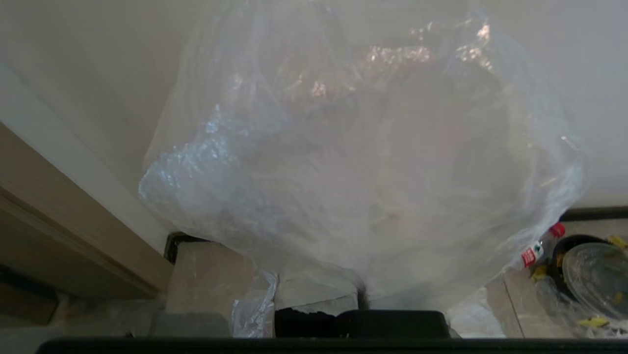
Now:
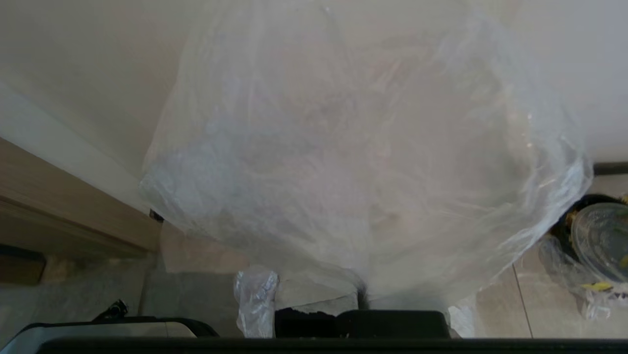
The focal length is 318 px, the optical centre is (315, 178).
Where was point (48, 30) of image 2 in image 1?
[114, 86]
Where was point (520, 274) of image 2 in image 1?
[520, 315]
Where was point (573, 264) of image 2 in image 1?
[569, 302]
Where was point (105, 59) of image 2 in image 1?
[152, 109]
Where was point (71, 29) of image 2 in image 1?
[132, 85]
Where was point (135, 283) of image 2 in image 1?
[143, 324]
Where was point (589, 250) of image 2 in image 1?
[582, 287]
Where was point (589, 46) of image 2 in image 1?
[540, 99]
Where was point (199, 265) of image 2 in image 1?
[206, 306]
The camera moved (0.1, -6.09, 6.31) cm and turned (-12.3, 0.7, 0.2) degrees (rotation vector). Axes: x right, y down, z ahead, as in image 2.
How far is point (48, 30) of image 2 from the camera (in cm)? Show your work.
In image 1: (114, 86)
Lens distortion: small
Corrected for the turn = (114, 86) rotated by (12.3, -0.7, -0.2) degrees = (89, 5)
Parallax in x = 89 - 48 = 41 px
Pixels from centre = 89 - 315 = -226 px
Depth = (focal length · move right - pixels from centre · move ahead) / parallax = (318 · 0.1 - (-226) · 6.31) / 41 = (31.8 - (-1426.06)) / 41 = 1457.86 / 41 = 35.6 cm
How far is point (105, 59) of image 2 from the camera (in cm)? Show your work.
In image 1: (152, 109)
Lens distortion: small
Corrected for the turn = (152, 109) rotated by (12.3, -0.7, -0.2) degrees = (134, 33)
Parallax in x = 134 - 105 = 29 px
Pixels from centre = 134 - 315 = -181 px
Depth = (focal length · move right - pixels from centre · move ahead) / parallax = (318 · 0.1 - (-181) · 6.31) / 29 = (31.8 - (-1142.11)) / 29 = 1173.91 / 29 = 40.5 cm
